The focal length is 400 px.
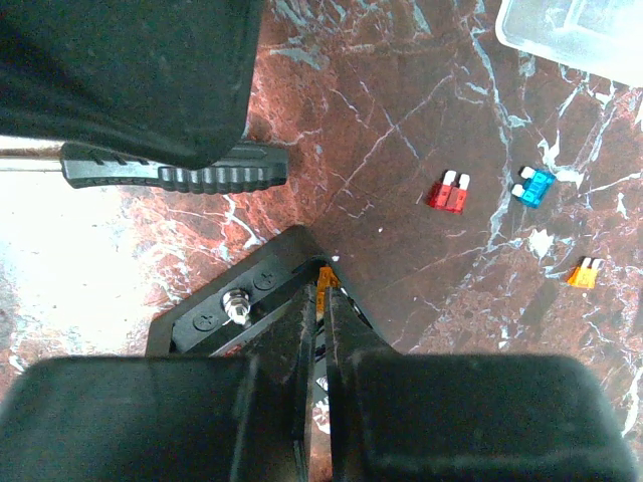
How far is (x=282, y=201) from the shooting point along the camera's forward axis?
0.166 metres

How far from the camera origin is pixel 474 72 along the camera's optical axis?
0.549 ft

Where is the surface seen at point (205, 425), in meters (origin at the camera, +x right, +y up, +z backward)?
(-0.009, -0.014, -0.031)

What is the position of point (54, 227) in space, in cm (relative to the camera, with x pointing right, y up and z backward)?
(-9.9, 0.6, -14.3)

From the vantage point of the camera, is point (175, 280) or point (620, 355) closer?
point (175, 280)

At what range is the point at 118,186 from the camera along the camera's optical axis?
0.144 meters

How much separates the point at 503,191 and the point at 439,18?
89 millimetres

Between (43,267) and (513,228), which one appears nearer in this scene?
(43,267)

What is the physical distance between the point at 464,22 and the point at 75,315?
0.197 metres

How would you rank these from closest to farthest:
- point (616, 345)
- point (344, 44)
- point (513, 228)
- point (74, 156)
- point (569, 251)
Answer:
point (74, 156) → point (344, 44) → point (513, 228) → point (569, 251) → point (616, 345)

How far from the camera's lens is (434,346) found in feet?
0.756

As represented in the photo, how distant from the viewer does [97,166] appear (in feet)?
0.415

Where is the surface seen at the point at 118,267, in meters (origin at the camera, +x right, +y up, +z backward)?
(-0.082, -0.009, -0.156)

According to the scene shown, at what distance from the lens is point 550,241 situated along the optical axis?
223 millimetres

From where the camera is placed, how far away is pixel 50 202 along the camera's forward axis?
140 millimetres

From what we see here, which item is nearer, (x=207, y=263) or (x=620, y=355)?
(x=207, y=263)

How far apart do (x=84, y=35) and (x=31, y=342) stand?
160 millimetres

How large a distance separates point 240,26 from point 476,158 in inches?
6.08

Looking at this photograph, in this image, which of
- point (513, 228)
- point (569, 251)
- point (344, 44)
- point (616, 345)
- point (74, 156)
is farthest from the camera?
point (616, 345)

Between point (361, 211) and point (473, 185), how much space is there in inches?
2.33

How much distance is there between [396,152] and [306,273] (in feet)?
0.215

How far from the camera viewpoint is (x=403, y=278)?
0.663ft

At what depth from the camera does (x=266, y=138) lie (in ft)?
0.502
